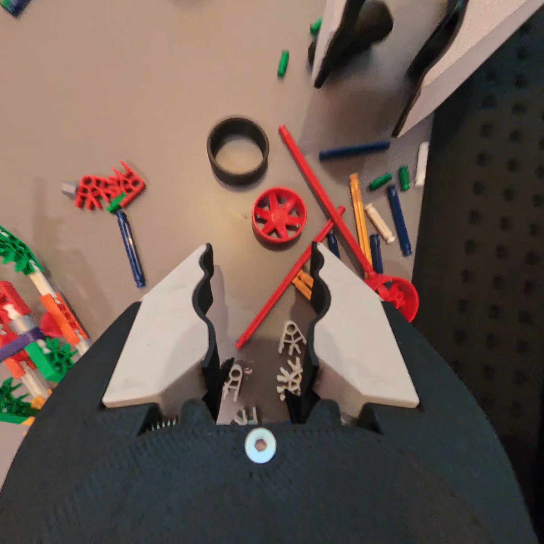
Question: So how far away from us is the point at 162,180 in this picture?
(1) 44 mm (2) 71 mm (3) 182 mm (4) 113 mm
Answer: (3)

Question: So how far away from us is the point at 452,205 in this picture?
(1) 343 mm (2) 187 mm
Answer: (2)

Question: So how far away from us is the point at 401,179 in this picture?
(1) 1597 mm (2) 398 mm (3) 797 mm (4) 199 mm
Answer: (4)

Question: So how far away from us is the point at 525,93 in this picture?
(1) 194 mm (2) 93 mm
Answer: (1)

